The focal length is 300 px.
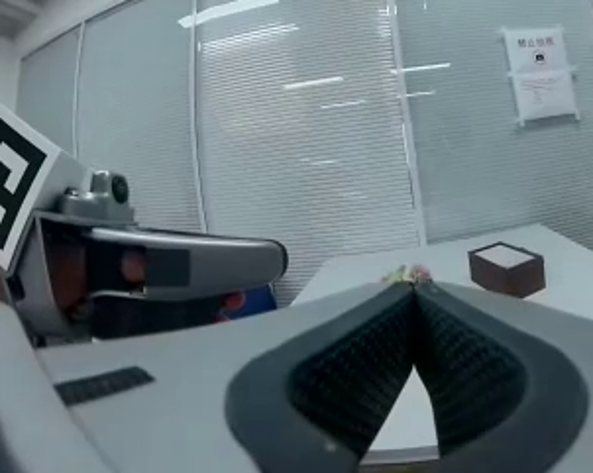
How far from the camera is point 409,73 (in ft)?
3.675

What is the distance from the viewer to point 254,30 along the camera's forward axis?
1.350m

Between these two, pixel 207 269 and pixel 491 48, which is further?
pixel 491 48

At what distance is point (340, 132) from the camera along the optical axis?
4.268 ft

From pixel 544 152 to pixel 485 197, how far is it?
0.365 metres

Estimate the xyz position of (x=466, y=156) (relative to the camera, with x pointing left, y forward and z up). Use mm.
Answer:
(-732, 1125, 329)

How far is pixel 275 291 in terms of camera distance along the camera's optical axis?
5.321 feet

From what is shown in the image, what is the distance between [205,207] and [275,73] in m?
0.779

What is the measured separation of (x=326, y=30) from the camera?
121.1cm

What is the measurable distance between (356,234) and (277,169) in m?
0.483

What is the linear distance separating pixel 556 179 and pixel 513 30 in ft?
2.523

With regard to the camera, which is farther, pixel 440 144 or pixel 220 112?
pixel 220 112

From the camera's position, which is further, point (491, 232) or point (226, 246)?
point (491, 232)

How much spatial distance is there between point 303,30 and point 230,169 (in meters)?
0.785

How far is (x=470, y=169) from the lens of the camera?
1134 millimetres

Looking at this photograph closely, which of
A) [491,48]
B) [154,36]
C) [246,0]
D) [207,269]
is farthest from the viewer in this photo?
[154,36]

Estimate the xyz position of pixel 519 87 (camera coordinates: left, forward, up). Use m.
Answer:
(-0.963, 0.939, 0.630)

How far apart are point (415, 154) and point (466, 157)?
0.237 m

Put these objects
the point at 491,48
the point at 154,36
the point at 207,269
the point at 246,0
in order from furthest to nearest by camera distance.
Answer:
the point at 154,36 → the point at 246,0 → the point at 491,48 → the point at 207,269

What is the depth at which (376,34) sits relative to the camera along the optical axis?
1.128 metres

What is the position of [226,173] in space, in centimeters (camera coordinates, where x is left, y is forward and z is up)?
(36.1, 157.0, 30.3)

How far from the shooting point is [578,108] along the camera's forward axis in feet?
2.820

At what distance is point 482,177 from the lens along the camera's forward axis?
112.4 cm
